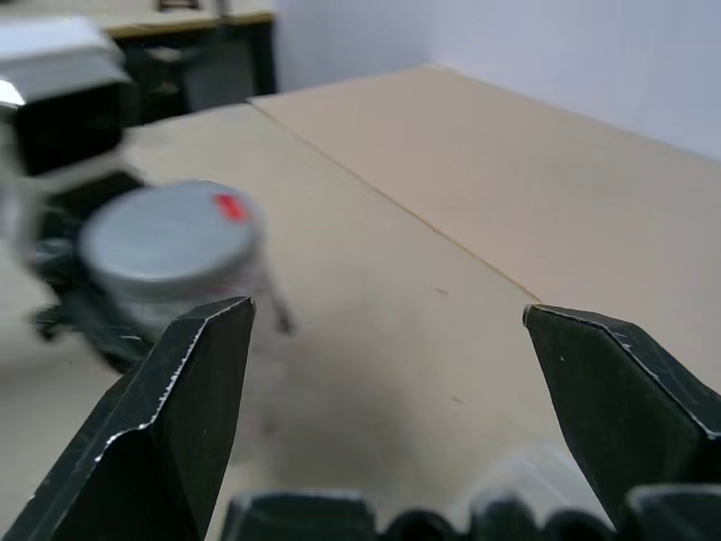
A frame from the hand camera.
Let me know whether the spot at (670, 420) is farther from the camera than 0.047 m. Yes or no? Yes
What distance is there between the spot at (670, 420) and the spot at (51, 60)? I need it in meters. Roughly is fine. It's about 0.18 m.
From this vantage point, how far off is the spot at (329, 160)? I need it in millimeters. The camera is 553 mm from the spot at (329, 160).
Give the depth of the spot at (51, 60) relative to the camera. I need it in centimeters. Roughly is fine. About 14 cm from the camera.
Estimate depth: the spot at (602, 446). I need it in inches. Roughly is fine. It's 3 in away.
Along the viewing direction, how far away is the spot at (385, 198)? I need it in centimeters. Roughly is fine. The spot at (385, 198) sits about 48 cm away.
